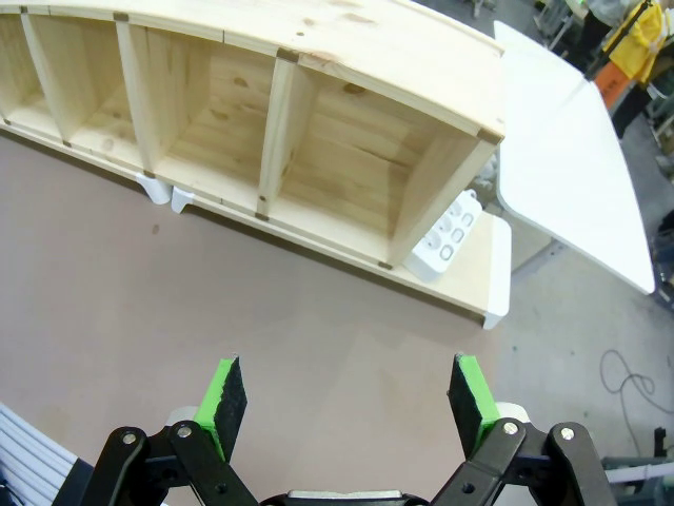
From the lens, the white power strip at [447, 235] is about 0.567 m away.
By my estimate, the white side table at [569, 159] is 0.980 m from the camera.
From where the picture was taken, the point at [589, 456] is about 0.074 m away.
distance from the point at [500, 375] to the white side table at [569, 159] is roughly 1.035 m
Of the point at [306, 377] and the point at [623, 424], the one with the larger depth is the point at [623, 424].
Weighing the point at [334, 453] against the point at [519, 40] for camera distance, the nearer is the point at [334, 453].
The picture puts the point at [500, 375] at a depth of 1.594 m.
